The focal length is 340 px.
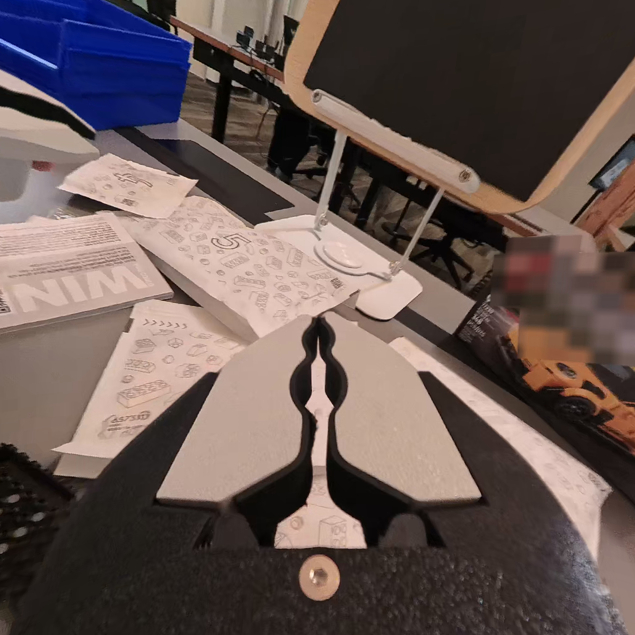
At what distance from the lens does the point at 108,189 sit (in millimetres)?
386

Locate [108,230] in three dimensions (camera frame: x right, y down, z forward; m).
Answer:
(-0.202, -0.082, 0.335)

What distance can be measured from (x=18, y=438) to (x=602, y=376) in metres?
0.45

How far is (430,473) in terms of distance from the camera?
6.6 cm

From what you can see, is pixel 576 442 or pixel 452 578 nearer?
pixel 452 578

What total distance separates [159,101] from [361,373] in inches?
28.89

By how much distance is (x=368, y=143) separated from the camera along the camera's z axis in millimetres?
398

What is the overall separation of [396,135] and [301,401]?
350 mm

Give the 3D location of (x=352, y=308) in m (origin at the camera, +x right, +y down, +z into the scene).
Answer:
(0.040, -0.008, 0.381)

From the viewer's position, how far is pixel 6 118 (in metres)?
0.19

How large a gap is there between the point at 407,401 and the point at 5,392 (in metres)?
0.24

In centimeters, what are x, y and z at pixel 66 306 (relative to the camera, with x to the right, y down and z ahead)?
(-18.9, -0.7, 25.7)

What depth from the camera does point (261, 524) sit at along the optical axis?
6.8 centimetres

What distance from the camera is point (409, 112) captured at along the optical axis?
371 millimetres

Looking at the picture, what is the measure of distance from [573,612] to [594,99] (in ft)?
1.35

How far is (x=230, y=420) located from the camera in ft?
0.26

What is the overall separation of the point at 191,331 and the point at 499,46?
389 millimetres

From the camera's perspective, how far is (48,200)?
36.1cm

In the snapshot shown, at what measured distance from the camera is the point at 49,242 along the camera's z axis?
0.30 metres
